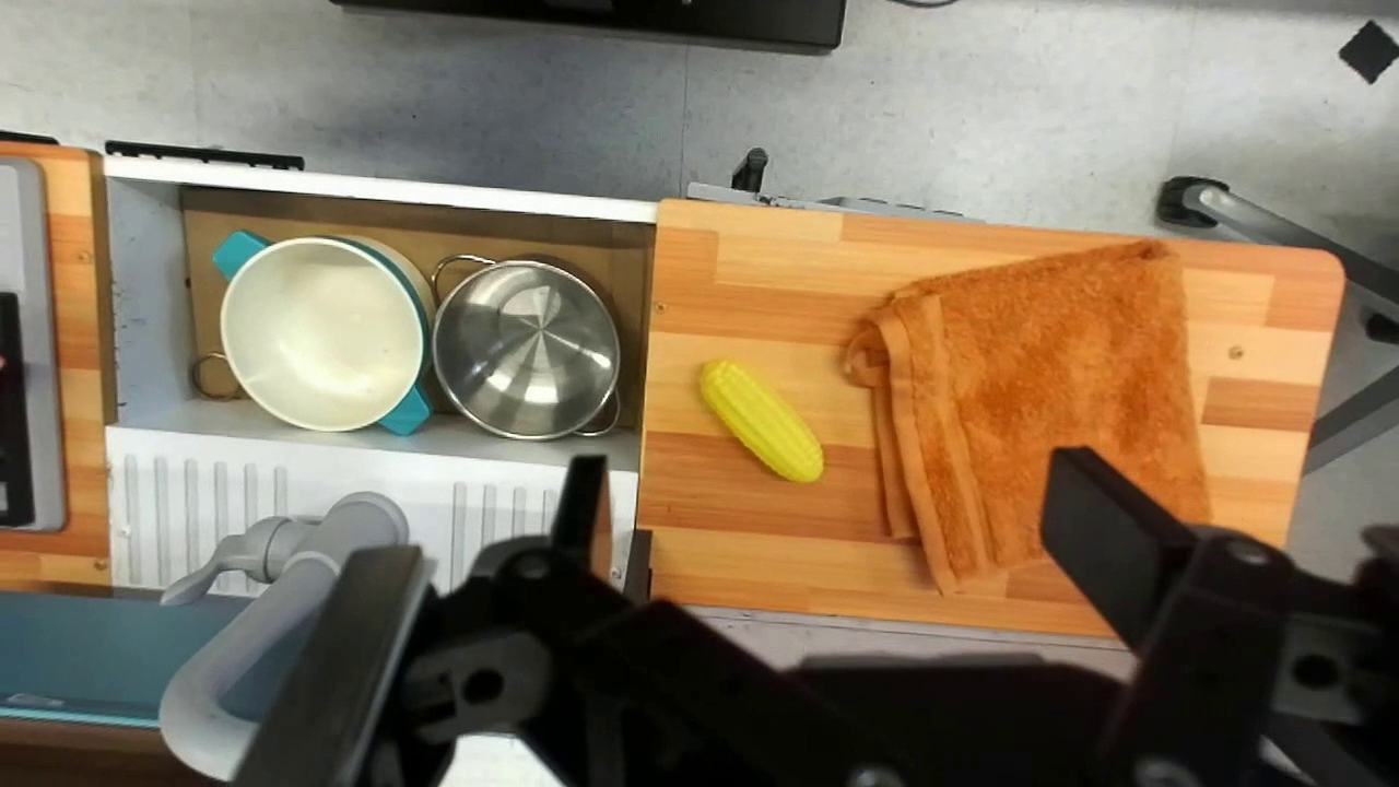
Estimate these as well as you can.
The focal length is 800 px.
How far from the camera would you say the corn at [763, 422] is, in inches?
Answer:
17.9
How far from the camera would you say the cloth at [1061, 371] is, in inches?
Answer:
18.0
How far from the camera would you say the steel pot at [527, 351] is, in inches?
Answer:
21.1
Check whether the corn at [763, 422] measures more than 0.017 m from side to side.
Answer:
yes
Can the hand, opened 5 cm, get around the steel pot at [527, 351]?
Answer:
no
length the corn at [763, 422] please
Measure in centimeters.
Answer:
9.4
